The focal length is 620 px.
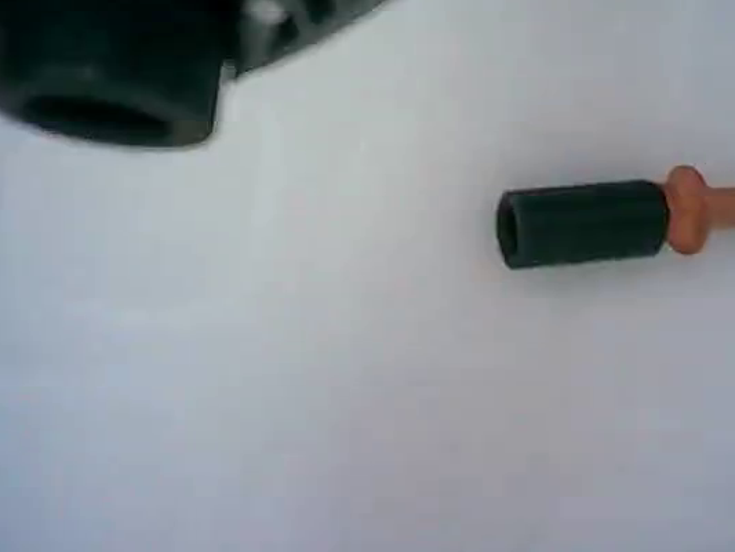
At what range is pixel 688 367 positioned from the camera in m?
0.293

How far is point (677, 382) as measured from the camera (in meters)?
0.293

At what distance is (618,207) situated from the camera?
263mm

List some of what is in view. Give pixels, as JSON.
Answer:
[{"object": "black sleeve", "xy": [98, 61]}]

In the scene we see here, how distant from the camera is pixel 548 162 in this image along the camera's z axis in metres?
0.313

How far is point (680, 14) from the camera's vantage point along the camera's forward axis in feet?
1.036

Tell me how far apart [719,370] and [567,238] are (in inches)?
4.18

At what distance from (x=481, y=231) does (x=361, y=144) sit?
0.253 ft

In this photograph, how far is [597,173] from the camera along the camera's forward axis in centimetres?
31.0

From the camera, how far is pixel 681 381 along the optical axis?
11.52 inches

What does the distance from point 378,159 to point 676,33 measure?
0.559 ft

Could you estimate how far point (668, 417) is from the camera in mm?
291

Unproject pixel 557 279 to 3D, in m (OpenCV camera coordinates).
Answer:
(0.095, 0.002, 0.304)

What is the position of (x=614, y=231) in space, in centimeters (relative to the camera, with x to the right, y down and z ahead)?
(10.7, -1.9, 26.4)
